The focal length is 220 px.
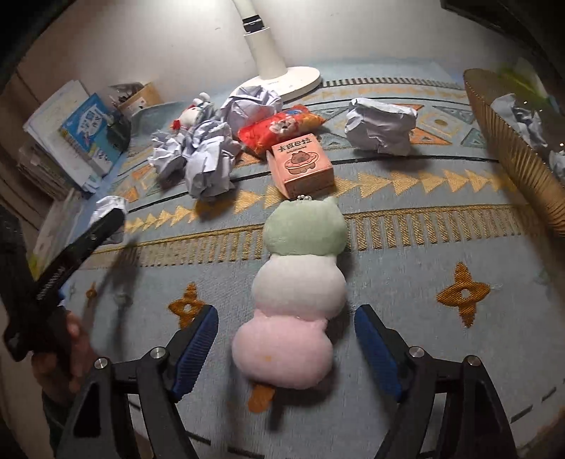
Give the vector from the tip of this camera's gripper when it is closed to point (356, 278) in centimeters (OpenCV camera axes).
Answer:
(4.4, -1.9, 0.1)

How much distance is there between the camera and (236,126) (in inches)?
8.47

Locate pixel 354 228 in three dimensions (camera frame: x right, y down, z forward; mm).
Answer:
(48, -16, 146)

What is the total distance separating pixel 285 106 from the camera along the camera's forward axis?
0.829ft

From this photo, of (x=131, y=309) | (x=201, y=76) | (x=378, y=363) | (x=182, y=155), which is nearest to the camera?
(x=378, y=363)

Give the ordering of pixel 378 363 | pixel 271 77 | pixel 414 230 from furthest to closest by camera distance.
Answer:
pixel 271 77 > pixel 414 230 > pixel 378 363

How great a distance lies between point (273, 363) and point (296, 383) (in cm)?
1.5

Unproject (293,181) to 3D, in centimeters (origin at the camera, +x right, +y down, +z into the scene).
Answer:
(0.6, -5.2, 15.7)

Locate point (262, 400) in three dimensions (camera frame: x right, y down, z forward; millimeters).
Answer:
(-12, 78, 94)

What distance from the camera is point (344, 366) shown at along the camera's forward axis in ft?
0.358

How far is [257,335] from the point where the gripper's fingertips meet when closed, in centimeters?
3.6

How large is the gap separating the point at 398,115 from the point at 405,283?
12.1 centimetres

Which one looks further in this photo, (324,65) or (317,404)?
(324,65)

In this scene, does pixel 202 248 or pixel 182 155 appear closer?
pixel 202 248

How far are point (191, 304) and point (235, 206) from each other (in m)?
0.092

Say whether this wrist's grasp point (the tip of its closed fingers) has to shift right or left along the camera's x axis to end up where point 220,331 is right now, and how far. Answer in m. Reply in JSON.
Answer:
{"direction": "left", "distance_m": 0.046}

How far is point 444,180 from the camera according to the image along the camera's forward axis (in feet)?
0.461

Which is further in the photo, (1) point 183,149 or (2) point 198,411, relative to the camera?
(1) point 183,149

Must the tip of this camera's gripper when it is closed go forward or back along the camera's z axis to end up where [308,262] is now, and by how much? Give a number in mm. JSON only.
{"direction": "back", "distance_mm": 18}

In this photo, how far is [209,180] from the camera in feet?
0.549

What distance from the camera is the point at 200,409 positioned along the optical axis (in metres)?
0.116

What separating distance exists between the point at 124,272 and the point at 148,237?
0.165ft

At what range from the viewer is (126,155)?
0.404m

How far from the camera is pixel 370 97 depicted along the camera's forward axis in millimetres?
220

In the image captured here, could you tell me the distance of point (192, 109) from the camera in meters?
0.274

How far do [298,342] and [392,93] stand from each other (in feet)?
1.045

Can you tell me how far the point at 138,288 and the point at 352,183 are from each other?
0.222 meters
